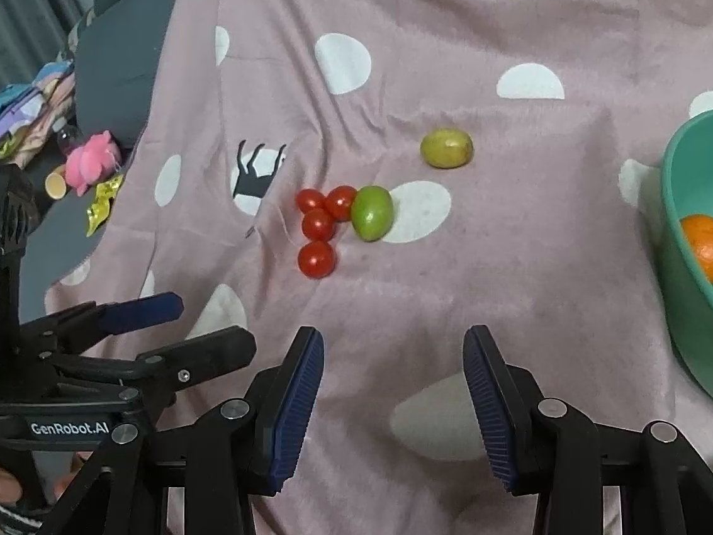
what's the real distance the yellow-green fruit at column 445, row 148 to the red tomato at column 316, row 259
14.2 cm
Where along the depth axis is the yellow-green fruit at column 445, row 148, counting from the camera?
32.2 cm
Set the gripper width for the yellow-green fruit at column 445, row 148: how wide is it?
4.6 cm
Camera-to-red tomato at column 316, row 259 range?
28.1 cm
